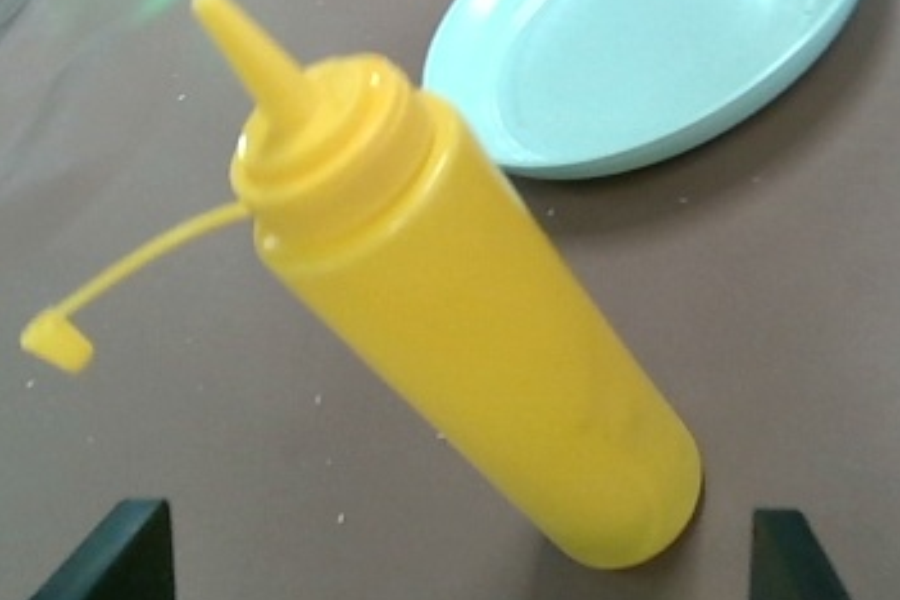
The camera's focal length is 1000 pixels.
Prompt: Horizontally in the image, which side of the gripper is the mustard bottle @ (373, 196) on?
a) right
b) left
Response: b

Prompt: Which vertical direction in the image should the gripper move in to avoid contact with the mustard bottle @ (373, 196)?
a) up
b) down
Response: b

